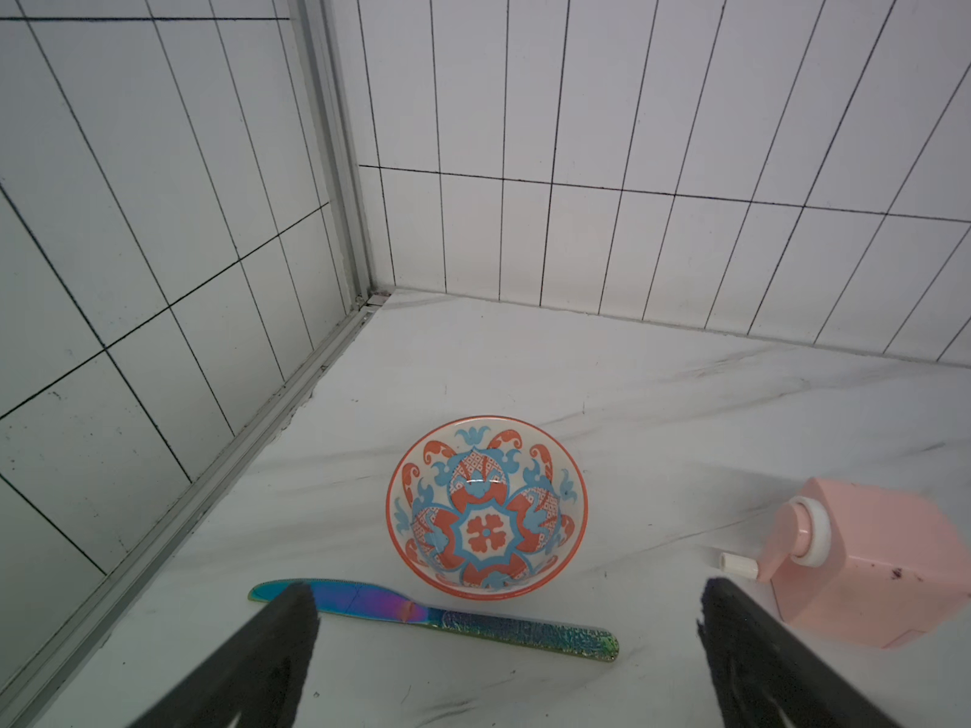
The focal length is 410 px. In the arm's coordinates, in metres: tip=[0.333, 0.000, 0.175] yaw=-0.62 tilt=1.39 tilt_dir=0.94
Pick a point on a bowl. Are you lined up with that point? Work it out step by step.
Bowl: at (488, 504)
Going straight down, the gripper lands: below the picture
Gap right in the picture ≈ 0.012 m
Gap up in the picture ≈ 0.121 m
Picture right, in the arm's axes = (cos(yaw), sin(yaw)) = (cos(-0.62), sin(-0.62)) = (0.814, -0.581)
Picture up, in the arm's axes = (-sin(yaw), cos(yaw)) = (0.581, 0.814)
Move = gap right * picture right + gap up * picture up = 0.012 * (0.814, -0.581) + 0.121 * (0.581, 0.814) = (0.080, 0.092) m
Goal = tip + move = (0.333, 0.000) + (0.080, 0.092) = (0.413, 0.092) m
Distance to move = sqrt(0.080^2 + 0.092^2) = 0.122 m
Lined up (within 0.02 m)? 0.122 >= 0.02, so no
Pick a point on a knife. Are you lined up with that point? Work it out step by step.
Knife: at (457, 619)
Going straight down, the gripper lands: below the picture
Gap right in the picture ≈ -0.007 m
Gap up in the picture ≈ 0.059 m
Picture right, in the arm's axes = (cos(yaw), sin(yaw)) = (cos(-0.62), sin(-0.62)) = (0.814, -0.581)
Picture up, in the arm's axes = (-sin(yaw), cos(yaw)) = (0.581, 0.814)
Move = gap right * picture right + gap up * picture up = -0.007 * (0.814, -0.581) + 0.059 * (0.581, 0.814) = (0.029, 0.052) m
Goal = tip + move = (0.333, 0.000) + (0.029, 0.052) = (0.362, 0.052) m
Distance to move = sqrt(0.029^2 + 0.052^2) = 0.060 m
Lined up (within 0.02 m)? 0.060 >= 0.02, so no
